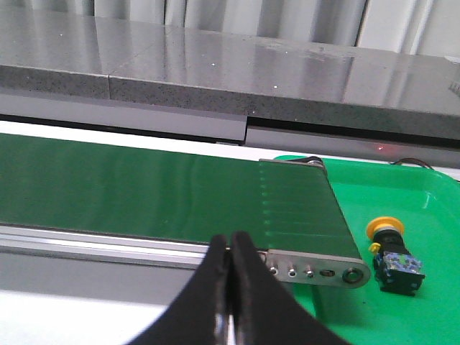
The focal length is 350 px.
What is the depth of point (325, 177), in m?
0.39
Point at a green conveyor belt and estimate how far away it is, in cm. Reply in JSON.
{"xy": [165, 190], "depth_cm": 33.3}
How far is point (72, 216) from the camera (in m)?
0.28
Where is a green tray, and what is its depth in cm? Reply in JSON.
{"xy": [423, 215], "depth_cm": 46.3}
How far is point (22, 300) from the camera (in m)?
0.29
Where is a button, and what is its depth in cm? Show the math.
Pixel: (391, 248)
Edges: (385, 217), (404, 294)
Size in pixels = sqrt((404 - 385)^2 + (294 - 217)^2) = 79 px
Physical size: about 8.3 cm
Depth = focal length * physical size / size in pixels = 350 * 8.3 / 79 = 36.8 cm
